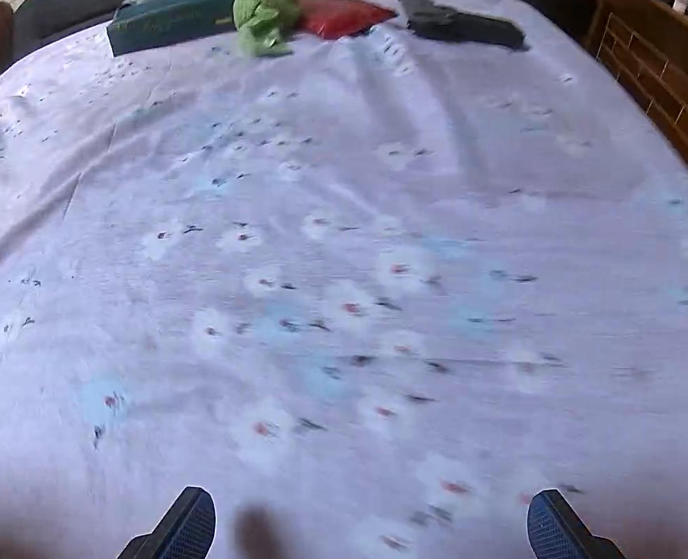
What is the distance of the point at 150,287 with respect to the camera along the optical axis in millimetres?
176

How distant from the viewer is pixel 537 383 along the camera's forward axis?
0.468 feet

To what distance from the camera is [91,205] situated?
0.715 ft

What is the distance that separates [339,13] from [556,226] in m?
0.32

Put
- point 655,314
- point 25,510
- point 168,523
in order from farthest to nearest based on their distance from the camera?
point 655,314 > point 25,510 > point 168,523

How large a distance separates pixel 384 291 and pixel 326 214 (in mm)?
52

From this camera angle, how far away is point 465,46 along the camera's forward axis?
0.36 metres

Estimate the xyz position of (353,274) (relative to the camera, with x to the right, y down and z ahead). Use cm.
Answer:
(0.4, -0.2, 17.6)

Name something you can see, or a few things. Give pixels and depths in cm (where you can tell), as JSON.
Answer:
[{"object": "lilac flowered bedspread", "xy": [352, 229], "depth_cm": 19.2}, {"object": "dark green tissue box", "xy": [172, 21]}, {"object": "crumpled green wad", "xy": [263, 11]}, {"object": "red packet", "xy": [343, 16], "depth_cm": 36.7}]

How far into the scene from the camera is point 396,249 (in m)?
0.18

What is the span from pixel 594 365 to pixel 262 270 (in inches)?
5.59

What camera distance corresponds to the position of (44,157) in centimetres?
26.7

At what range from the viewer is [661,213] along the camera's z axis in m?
0.21

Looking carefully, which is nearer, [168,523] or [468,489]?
[168,523]

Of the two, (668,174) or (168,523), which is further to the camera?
(668,174)

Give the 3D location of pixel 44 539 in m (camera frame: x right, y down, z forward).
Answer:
(-0.115, 0.086, 0.106)

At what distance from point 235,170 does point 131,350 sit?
11.5 centimetres

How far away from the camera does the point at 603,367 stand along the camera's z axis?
145 mm
